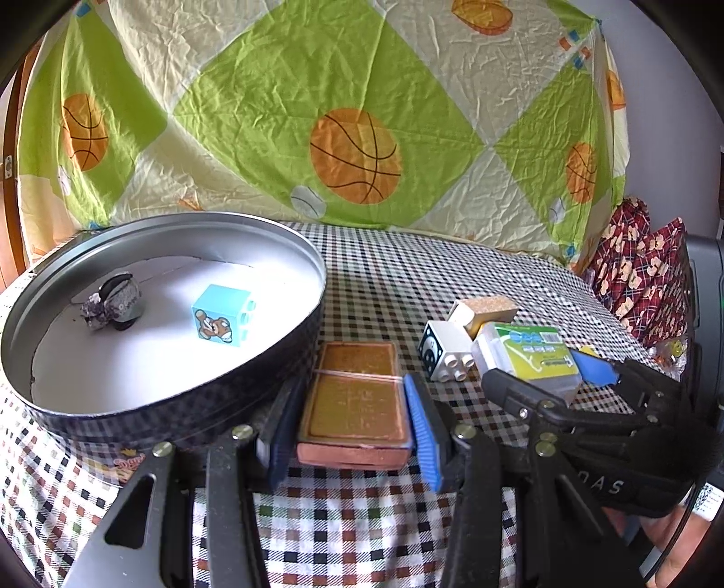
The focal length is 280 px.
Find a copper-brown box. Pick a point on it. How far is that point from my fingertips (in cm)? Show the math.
Where the fingertips would meet: at (353, 381), depth ≈ 13.1 cm
Copper-brown box: at (355, 421), depth ≈ 9.7 cm
Ahead = object depth - fingertip depth = 9.7 - 13.1 = -3.4 cm
Right of the fingertips ≈ 0.1 cm
Down from the fingertips ≈ 0.7 cm
Distance = √(ahead² + right² + down²) = √((-3.4)² + 0.1² + 0.7²) = 3.5 cm
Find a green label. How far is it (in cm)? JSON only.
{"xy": [536, 352], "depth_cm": 14.6}
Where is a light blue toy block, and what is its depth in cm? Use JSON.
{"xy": [222, 311], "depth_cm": 17.4}
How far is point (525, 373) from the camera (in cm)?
13.2
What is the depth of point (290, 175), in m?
0.40
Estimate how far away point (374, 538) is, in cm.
10.2
